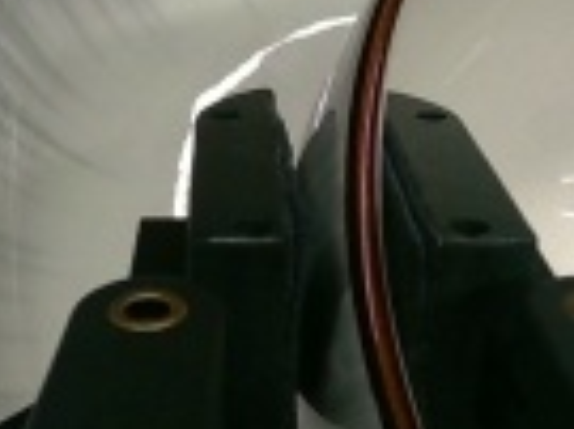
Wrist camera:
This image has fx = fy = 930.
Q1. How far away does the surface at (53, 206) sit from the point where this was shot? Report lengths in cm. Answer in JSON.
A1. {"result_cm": 14.6}

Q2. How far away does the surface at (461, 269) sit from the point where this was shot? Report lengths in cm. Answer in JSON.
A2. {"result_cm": 7.2}

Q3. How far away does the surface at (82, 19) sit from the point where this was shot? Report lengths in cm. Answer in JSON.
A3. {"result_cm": 15.3}

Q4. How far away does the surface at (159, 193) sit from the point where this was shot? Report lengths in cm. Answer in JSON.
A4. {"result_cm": 15.9}

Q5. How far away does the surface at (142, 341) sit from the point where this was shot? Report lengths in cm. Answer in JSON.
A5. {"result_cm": 6.7}

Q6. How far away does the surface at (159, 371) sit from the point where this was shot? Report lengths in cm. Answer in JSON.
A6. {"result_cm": 6.5}

